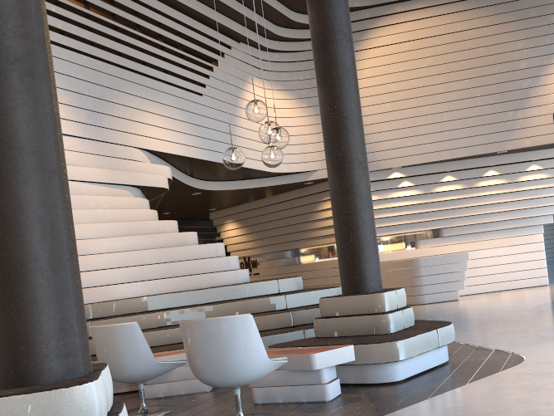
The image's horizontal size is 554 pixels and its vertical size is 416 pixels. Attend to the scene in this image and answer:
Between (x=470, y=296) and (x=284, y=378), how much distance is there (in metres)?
10.1

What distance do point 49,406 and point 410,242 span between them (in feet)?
45.4

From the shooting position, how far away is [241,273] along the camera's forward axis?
8.81 metres

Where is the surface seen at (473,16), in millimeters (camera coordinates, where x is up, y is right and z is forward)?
(3538, 3642, 14446)

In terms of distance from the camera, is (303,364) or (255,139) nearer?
(303,364)

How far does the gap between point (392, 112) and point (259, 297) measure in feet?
24.2

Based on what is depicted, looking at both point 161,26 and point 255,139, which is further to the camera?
point 255,139

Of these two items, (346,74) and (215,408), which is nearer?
(215,408)

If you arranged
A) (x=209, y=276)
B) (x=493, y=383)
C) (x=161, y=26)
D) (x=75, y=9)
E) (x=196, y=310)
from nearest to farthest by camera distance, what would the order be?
(x=493, y=383)
(x=196, y=310)
(x=209, y=276)
(x=75, y=9)
(x=161, y=26)

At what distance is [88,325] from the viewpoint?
744 cm

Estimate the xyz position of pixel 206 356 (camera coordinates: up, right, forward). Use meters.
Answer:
(-0.97, -0.46, 4.69)

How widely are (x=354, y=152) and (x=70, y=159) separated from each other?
359 centimetres

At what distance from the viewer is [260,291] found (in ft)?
27.6

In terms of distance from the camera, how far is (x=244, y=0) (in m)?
12.8

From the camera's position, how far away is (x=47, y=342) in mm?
2528

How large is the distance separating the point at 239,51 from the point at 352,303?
8.14 m

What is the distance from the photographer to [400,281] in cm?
1462

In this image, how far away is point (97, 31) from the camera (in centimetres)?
957

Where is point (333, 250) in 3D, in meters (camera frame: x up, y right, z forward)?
(-0.95, 1.26, 16.42)

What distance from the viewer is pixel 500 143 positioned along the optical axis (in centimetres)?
1422

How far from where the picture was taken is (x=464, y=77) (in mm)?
14416

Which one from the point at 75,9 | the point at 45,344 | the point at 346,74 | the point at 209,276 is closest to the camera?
the point at 45,344

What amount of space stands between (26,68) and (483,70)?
12.8 meters
